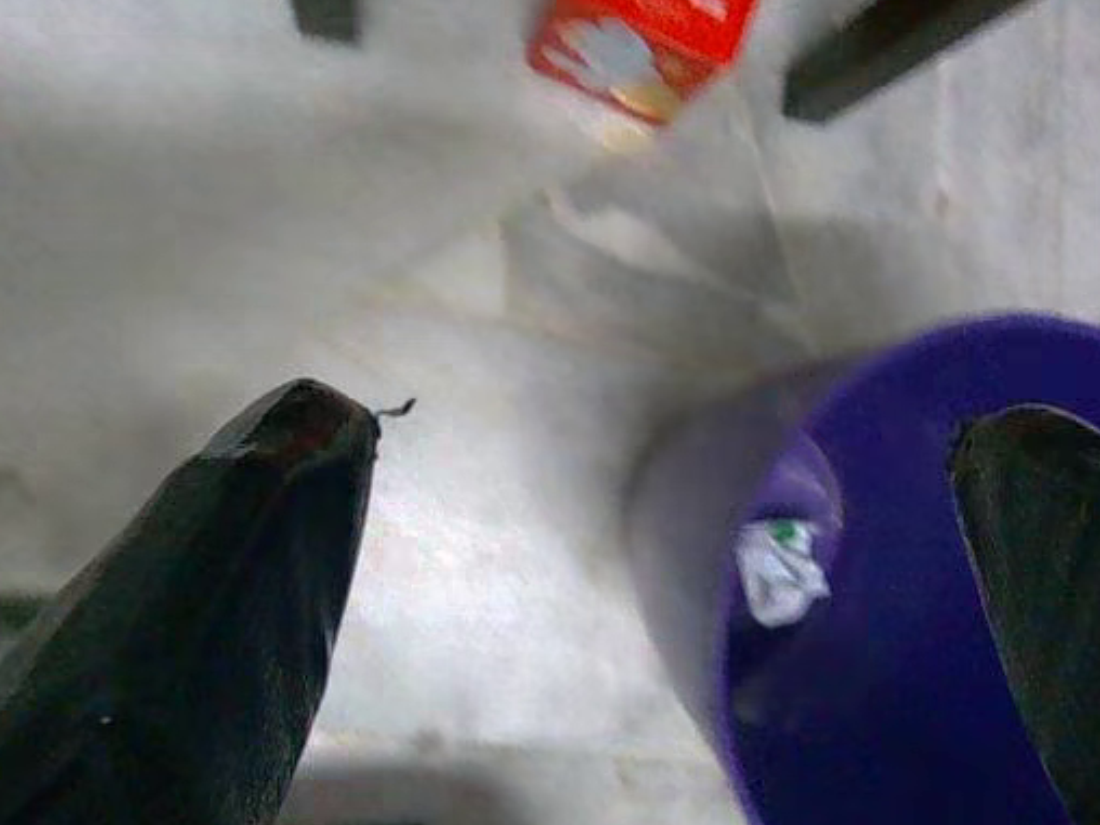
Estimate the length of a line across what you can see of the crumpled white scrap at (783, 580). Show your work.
Physical size ≈ 6.7 cm
Edges: (770, 520), (792, 622)
Apparent size = √((792 − 770)² + (622 − 520)²) = 104 px
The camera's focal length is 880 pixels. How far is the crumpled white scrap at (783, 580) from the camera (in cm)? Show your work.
Depth = focal length × physical size ÷ apparent size = 880 × 6.7 ÷ 104 = 56.7 cm
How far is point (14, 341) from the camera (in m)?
0.547
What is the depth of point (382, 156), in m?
0.586
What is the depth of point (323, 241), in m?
0.584
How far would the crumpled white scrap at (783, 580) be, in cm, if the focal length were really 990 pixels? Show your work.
Depth = focal length × physical size ÷ apparent size = 990 × 6.7 ÷ 104 = 63.8 cm
